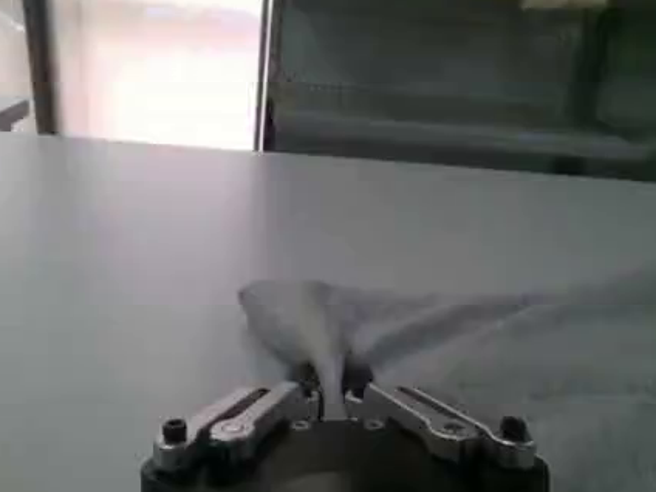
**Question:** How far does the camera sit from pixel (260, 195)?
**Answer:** Somewhere near 460 millimeters.

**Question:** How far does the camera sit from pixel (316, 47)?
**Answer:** Somewhere near 1406 millimeters.

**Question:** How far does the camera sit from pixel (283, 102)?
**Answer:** Somewhere near 1207 millimeters.

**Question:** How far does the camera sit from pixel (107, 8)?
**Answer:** Somewhere near 1501 millimeters.

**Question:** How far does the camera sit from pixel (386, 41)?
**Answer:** Somewhere near 1425 millimeters.

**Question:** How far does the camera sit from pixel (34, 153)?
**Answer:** Somewhere near 486 millimeters.

